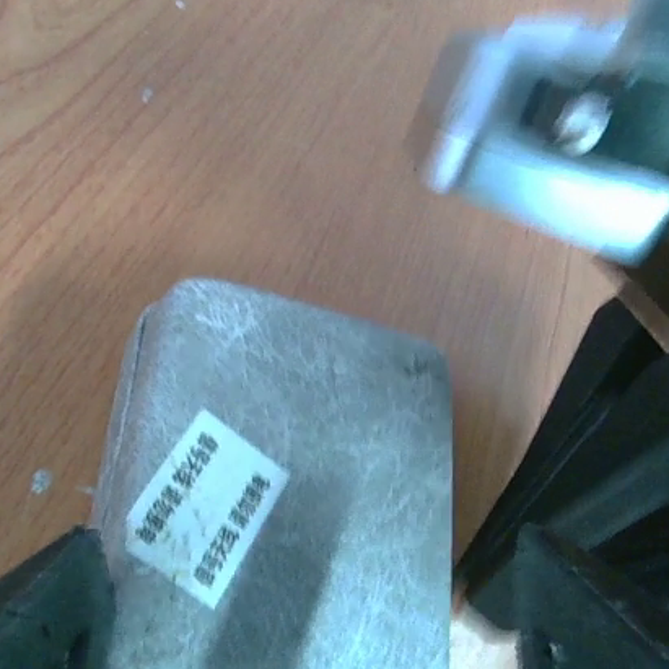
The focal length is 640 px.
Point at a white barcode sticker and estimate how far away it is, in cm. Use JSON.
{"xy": [205, 505], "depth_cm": 10.6}
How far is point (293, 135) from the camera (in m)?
0.19
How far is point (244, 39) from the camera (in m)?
0.19
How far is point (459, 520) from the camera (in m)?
0.17
